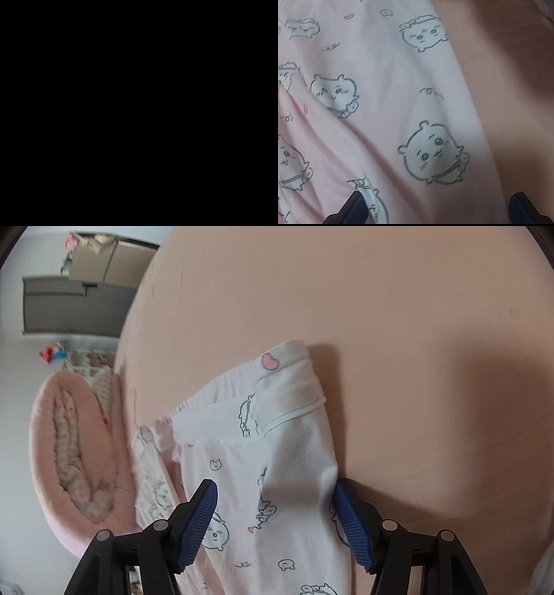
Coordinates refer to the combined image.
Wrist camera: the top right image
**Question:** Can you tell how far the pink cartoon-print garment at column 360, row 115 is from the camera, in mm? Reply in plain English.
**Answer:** As far as I can tell, the pink cartoon-print garment at column 360, row 115 is 132 mm from the camera.

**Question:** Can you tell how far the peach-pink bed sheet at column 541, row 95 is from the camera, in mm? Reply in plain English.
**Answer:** As far as I can tell, the peach-pink bed sheet at column 541, row 95 is 133 mm from the camera.

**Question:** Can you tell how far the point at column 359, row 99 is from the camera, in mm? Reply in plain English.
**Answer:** As far as I can tell, the point at column 359, row 99 is 137 mm from the camera.

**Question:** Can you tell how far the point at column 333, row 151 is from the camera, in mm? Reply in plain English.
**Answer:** As far as I can tell, the point at column 333, row 151 is 121 mm from the camera.

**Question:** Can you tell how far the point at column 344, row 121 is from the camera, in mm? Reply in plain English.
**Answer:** As far as I can tell, the point at column 344, row 121 is 131 mm from the camera.

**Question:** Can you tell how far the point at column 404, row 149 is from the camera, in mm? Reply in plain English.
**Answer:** As far as I can tell, the point at column 404, row 149 is 121 mm from the camera.

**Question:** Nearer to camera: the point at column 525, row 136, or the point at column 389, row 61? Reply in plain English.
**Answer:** Weighing the point at column 525, row 136 against the point at column 389, row 61 for camera distance, the nearer is the point at column 525, row 136.

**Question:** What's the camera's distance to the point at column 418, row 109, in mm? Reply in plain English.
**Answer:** The point at column 418, row 109 is at a depth of 129 mm.

